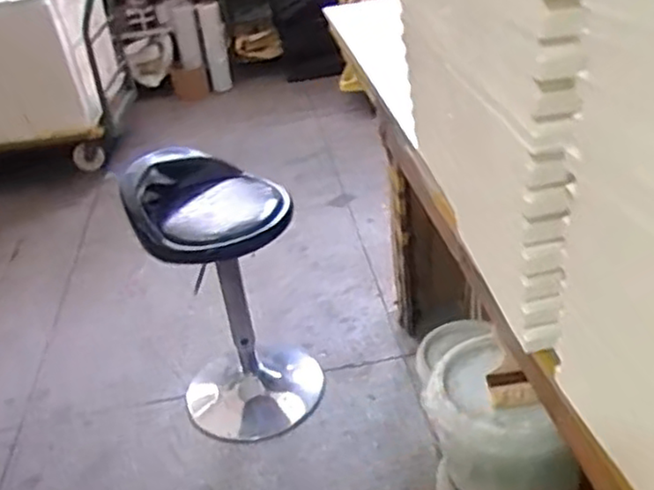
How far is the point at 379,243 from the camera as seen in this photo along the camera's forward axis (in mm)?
2474

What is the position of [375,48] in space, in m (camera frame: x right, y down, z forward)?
(0.151, -0.605, 2.140)

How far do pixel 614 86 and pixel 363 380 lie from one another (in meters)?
1.455

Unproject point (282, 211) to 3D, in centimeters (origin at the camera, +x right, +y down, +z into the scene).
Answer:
(-10.2, -7.6, 158.6)

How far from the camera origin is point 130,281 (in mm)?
2424

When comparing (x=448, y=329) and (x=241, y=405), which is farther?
(x=241, y=405)

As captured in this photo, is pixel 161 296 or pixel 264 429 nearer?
pixel 264 429

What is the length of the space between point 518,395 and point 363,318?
1028 millimetres

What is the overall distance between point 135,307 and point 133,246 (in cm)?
32.8

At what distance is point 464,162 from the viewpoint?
1.069 metres

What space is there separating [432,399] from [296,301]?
1.149 metres

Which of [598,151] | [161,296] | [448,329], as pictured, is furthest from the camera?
[161,296]

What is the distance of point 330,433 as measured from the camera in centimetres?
173.7

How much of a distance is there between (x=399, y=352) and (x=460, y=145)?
999 mm

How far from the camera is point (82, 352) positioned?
2196 mm

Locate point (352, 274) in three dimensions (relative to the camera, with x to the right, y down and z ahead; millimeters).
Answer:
(82, 96, 2267)

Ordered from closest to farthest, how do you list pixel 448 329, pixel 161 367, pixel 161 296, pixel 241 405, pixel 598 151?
pixel 598 151, pixel 448 329, pixel 241 405, pixel 161 367, pixel 161 296

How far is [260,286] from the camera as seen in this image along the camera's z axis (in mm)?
2344

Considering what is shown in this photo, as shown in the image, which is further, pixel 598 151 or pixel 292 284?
pixel 292 284

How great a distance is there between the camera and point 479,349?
49.83 inches

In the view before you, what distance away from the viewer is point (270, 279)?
2394 mm

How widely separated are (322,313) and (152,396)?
574mm

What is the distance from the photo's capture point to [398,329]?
6.678ft
